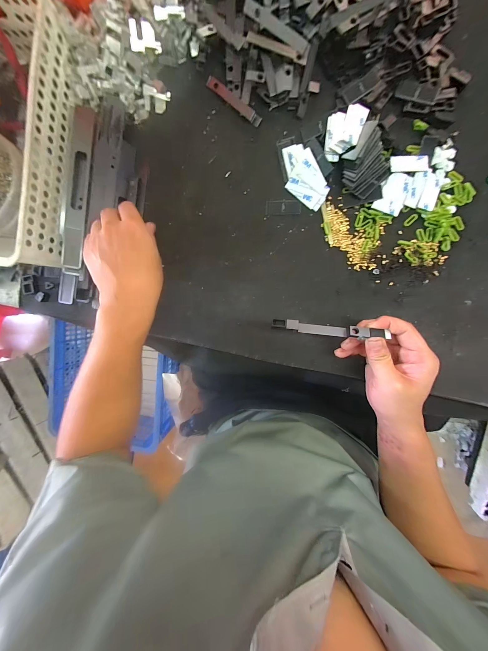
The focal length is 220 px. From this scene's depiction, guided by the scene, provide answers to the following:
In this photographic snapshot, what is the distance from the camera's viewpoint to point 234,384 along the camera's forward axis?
47.7 cm

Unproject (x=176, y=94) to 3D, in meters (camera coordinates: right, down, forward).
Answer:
(-0.099, -0.340, 0.329)

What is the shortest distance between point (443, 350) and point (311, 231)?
0.250m

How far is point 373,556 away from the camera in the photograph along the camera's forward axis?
0.753 ft

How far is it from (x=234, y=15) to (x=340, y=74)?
0.160 m

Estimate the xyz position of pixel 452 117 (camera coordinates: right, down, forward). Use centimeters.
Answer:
(26.6, -26.5, 28.5)

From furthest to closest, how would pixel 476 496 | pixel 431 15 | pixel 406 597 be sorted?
pixel 476 496 → pixel 431 15 → pixel 406 597

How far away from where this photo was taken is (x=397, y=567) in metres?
0.225

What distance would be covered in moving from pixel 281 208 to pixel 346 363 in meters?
0.247

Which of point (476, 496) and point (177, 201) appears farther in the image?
point (476, 496)

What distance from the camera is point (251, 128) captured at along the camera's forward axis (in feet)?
1.061

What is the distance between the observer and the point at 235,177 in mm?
332

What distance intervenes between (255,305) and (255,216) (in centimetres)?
13.2

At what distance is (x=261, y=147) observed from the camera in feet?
1.062

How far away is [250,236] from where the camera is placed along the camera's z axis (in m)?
0.336

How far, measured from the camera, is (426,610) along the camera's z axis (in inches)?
7.93

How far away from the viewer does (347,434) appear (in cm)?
40.9

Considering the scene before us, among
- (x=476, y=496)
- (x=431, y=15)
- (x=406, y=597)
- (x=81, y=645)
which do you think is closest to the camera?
(x=81, y=645)

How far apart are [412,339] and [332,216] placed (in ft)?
0.639

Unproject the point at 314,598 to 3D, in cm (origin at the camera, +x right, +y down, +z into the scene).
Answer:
(5.4, 20.6, 16.9)

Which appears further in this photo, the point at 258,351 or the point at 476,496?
the point at 476,496

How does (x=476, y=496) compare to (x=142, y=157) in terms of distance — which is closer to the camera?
(x=142, y=157)

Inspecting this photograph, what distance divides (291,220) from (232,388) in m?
0.336
